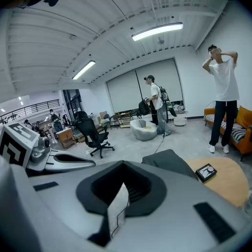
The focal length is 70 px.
Camera-to-spot at column 98, row 66 range? (Unit: cm) No need to be exact. Just the number.
234
What's the distance to the spot at column 124, row 76 from the camera position? (Unit: cm) No need to be exact. Just the number.
308
Depth comparison between the spot at column 131, row 124 and the spot at column 170, row 123: which is farther?
spot at column 170, row 123
If I'm looking through this camera, how far away is the spot at column 156, row 122? (Unit: cm) No need to be exact. Just the number.
266
